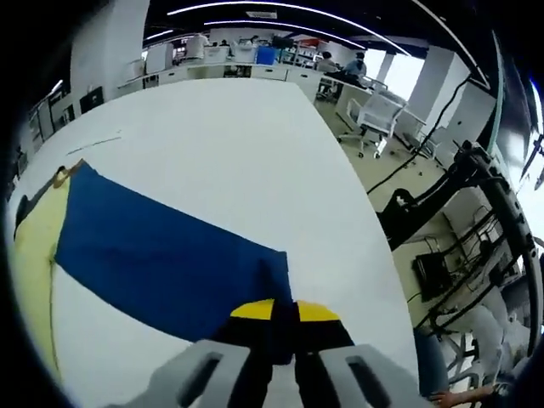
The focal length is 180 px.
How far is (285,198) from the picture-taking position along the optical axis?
0.657ft

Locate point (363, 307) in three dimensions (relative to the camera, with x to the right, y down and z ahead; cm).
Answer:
(7.4, 8.1, 13.5)

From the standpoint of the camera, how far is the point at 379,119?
1644mm

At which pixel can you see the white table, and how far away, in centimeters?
(229, 144), 25.3 centimeters

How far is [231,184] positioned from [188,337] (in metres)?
0.16

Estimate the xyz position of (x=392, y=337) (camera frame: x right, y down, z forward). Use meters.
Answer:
(0.104, 0.113, 0.116)

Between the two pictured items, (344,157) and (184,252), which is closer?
(184,252)

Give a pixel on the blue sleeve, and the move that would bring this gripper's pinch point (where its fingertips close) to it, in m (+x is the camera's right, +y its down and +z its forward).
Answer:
(161, 255), offset (-0.114, -0.022, 0.000)

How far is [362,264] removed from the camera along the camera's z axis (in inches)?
6.41

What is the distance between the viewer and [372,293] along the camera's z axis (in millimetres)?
144

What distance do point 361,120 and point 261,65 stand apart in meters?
1.27

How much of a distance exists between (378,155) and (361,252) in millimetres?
2343

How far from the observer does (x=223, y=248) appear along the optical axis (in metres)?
0.14

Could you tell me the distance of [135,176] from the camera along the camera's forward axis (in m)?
0.19

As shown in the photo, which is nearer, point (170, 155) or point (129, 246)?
point (129, 246)

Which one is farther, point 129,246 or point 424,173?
point 424,173

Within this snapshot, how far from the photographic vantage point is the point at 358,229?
7.51 inches

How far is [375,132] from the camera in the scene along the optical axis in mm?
1695

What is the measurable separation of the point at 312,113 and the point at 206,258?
1.439ft
